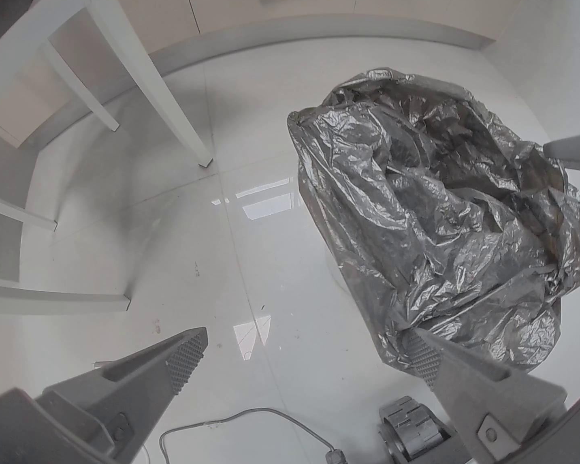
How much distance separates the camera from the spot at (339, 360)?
Close to 12.2 in.
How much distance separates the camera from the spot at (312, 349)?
Close to 12.5 in.
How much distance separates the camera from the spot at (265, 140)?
Close to 17.0 in.
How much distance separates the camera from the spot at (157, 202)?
Close to 15.9 in.
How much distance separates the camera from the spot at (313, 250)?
Close to 14.4 in.
